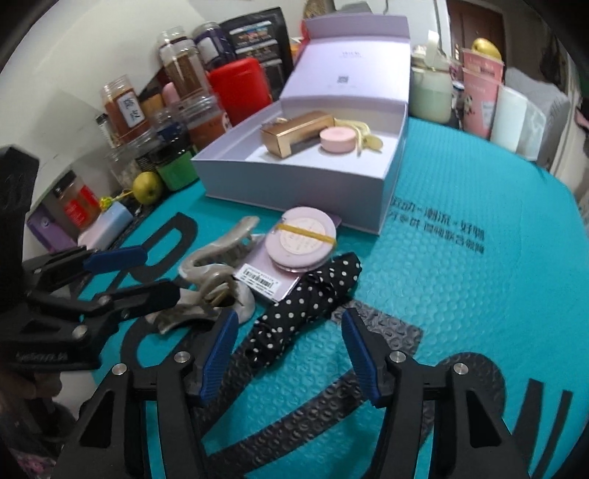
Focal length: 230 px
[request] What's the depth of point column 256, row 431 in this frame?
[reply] 4.3 inches
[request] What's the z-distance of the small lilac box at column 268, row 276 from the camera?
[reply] 6.5 inches
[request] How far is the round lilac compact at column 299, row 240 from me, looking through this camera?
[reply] 6.5 inches
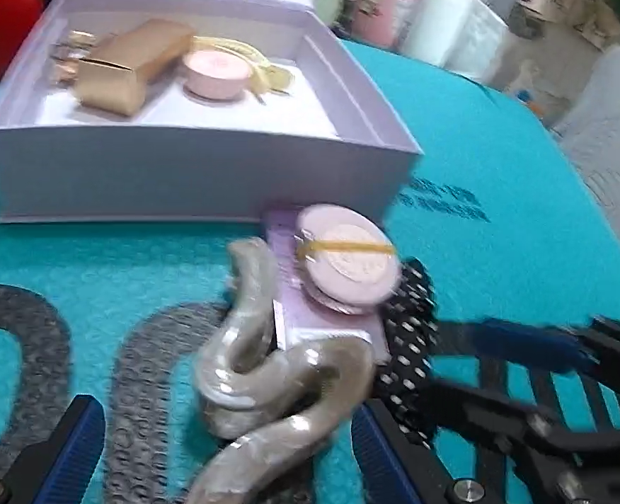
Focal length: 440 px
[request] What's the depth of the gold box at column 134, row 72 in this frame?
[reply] 9.3 inches
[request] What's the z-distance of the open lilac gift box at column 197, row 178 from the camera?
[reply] 7.9 inches
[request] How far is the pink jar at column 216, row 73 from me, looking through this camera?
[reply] 11.4 inches
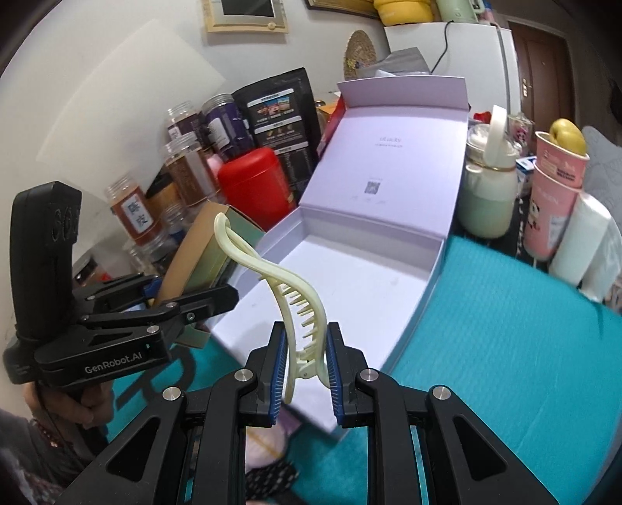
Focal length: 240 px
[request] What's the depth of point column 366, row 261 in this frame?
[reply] 12.4 inches
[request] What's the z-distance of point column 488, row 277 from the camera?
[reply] 9.1 inches
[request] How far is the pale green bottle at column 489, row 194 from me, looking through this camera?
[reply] 9.3 inches
